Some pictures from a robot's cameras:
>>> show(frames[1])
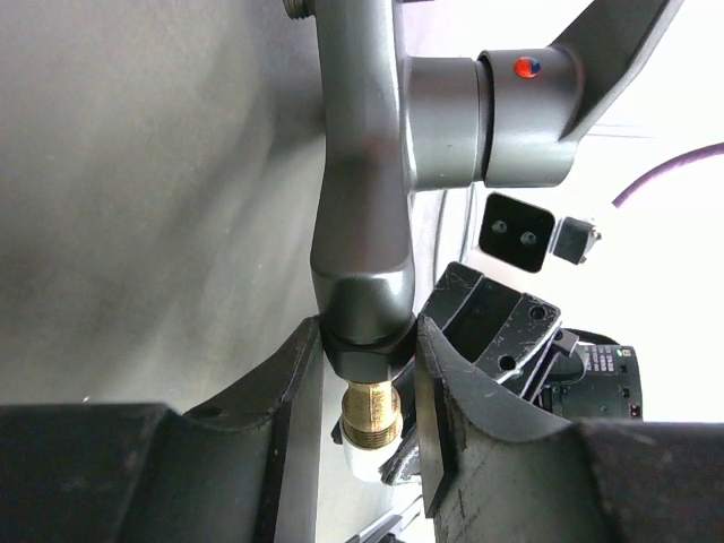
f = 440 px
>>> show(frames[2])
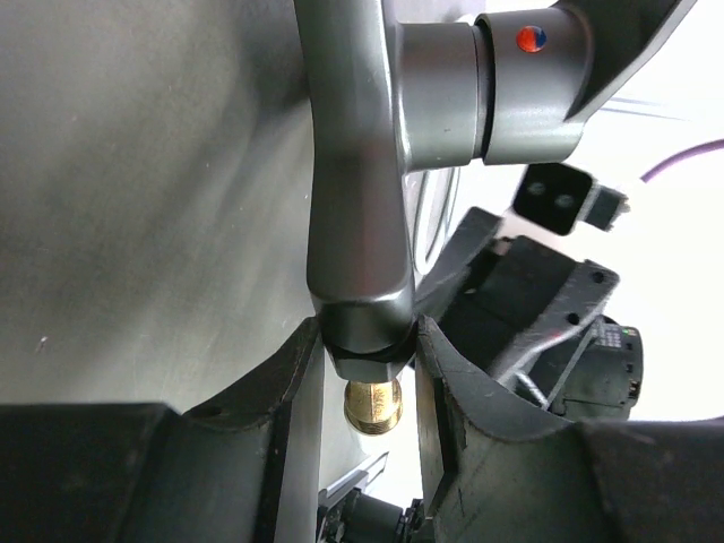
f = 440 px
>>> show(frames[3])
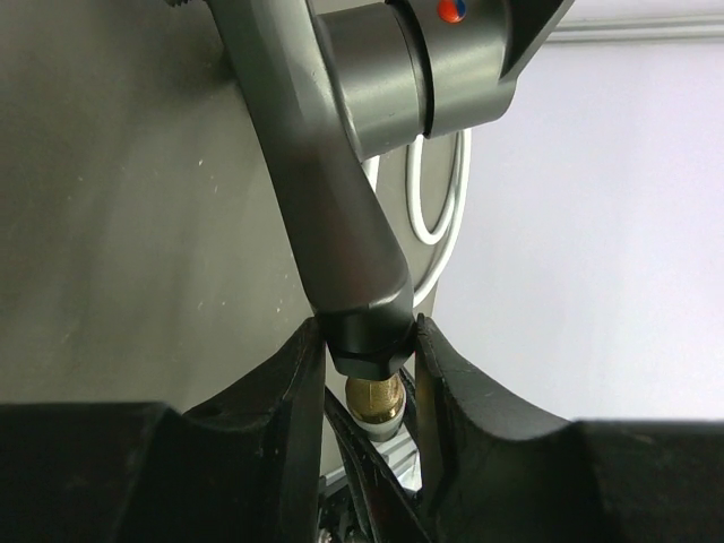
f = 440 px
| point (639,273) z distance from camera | 0.674 m |
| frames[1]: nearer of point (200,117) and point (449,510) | Point (449,510) |
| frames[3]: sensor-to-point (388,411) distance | 0.159 m |
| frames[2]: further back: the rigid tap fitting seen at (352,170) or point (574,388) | Point (574,388) |
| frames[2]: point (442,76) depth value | 0.141 m |
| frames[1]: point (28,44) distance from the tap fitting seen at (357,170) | 0.083 m |
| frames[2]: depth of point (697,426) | 0.034 m |
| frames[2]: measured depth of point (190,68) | 0.132 m |
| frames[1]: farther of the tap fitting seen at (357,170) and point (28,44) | The tap fitting seen at (357,170) |
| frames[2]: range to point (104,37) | 0.103 m |
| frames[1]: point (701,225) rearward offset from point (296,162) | 0.553 m |
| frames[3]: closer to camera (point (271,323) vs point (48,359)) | Point (48,359) |
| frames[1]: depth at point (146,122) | 0.125 m |
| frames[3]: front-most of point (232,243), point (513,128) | Point (232,243) |
